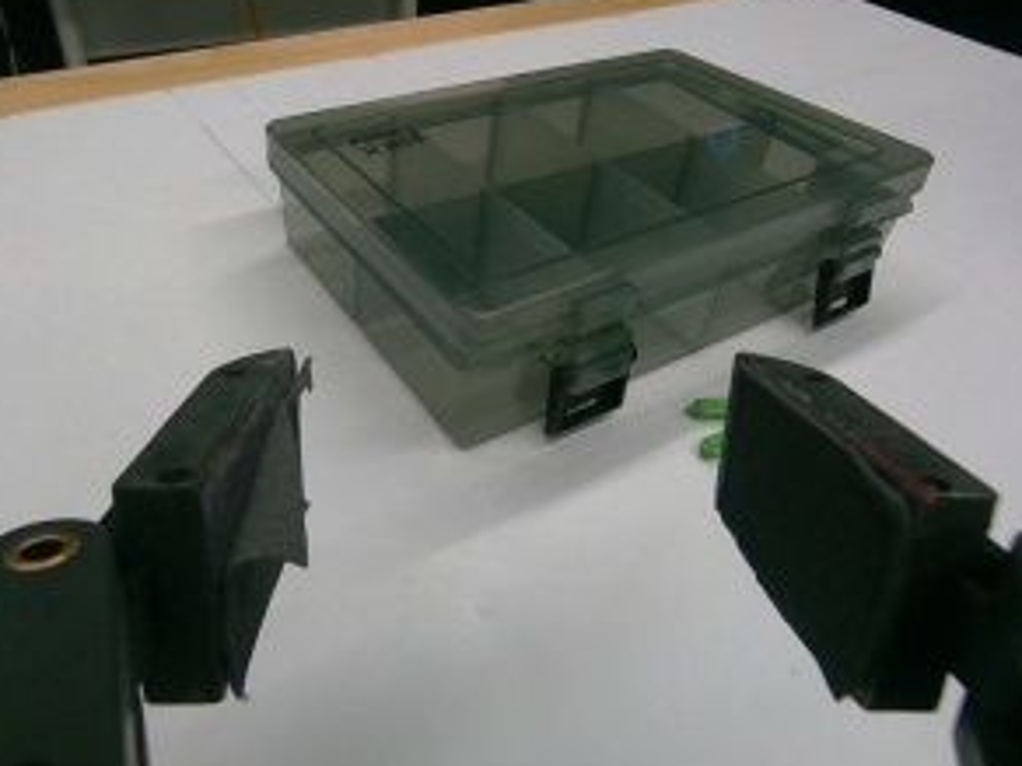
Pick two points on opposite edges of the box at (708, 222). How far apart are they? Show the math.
True span ≈ 21.2 cm
Endpoints: (329, 291), (921, 184)
Span in pixels = sqrt((921 - 329)^2 + (291 - 184)^2) = 602 px
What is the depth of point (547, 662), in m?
0.171
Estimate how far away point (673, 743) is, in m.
0.159
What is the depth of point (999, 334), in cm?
27.9
